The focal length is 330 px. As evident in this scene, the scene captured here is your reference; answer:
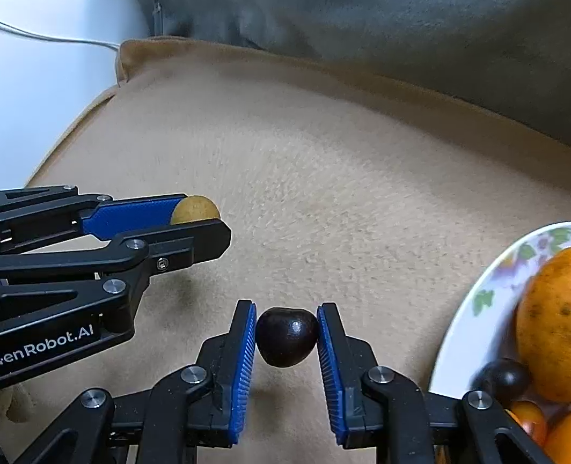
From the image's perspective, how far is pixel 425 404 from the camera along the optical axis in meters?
0.067

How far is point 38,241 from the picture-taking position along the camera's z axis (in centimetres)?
12.3

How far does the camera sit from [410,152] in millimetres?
207

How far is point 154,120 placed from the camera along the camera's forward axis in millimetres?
291

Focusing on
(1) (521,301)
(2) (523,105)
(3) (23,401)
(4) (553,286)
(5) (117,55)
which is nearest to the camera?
(4) (553,286)

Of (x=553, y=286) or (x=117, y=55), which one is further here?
(x=117, y=55)

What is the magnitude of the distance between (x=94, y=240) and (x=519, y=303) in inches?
11.74

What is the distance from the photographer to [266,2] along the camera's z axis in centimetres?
21.9

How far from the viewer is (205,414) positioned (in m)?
0.069

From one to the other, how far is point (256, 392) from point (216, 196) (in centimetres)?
13.5

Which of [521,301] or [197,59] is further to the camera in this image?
[197,59]

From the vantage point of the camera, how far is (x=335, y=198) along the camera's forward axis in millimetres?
206

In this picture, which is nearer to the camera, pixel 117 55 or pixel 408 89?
pixel 408 89

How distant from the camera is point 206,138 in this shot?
0.260m

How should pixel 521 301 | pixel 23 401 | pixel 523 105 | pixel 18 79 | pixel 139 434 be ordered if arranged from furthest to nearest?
pixel 18 79 → pixel 23 401 → pixel 523 105 → pixel 521 301 → pixel 139 434

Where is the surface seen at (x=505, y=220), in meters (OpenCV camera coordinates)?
(0.134, -0.007, 0.169)

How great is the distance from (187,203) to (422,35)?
0.165 meters

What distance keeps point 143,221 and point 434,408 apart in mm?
144

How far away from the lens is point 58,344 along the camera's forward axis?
70 mm

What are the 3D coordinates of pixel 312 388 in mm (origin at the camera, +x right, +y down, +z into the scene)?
(14, 81, 157)

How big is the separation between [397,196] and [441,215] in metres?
0.030

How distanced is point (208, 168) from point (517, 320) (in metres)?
0.226

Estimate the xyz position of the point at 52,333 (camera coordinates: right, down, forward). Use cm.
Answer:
(-6.1, 2.7, 6.8)
